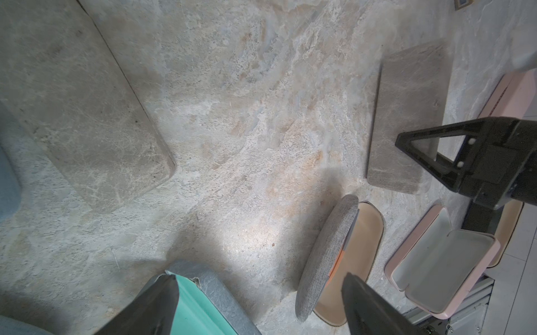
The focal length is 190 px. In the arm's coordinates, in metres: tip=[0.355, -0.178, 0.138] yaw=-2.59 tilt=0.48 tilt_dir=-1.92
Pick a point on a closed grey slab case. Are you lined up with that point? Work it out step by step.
Closed grey slab case: pixel (87, 115)
Where the gripper would land: (219, 203)
Error right in the image: about -0.092 m
Error up in the image: about 0.083 m
Image right, in the arm's axes = (cos(yaw), sin(yaw)) = (cos(-2.59), sin(-2.59)) = (-0.852, -0.524)
Image up, in the arm's axes = (-sin(yaw), cos(yaw)) = (0.524, -0.852)
Move = error right * image right + error up * image up = -0.092 * (-0.852, -0.524) + 0.083 * (0.524, -0.852) = (0.122, -0.023) m
Target = tip + move = (0.355, -0.178) + (0.122, -0.023) = (0.477, -0.201) m
Distance to move = sqrt(0.122^2 + (-0.023)^2) = 0.124 m
Lined up (within 0.02 m)? 0.124 >= 0.02, so no
